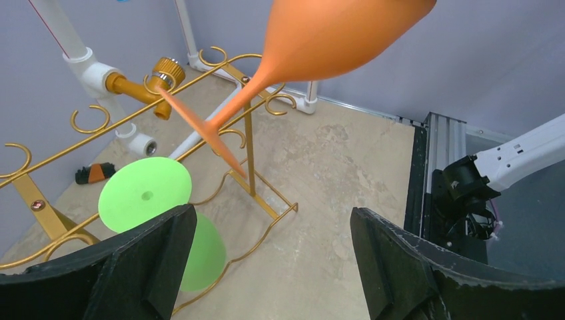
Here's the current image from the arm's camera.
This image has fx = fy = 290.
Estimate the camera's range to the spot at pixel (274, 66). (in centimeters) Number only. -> 16.7
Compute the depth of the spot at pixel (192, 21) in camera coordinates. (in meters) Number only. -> 0.802
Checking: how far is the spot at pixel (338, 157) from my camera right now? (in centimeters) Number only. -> 69.1
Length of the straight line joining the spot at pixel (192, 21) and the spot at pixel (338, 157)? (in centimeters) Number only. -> 56.0
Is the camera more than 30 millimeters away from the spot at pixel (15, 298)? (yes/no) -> Yes
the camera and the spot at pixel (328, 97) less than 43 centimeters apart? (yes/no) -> No
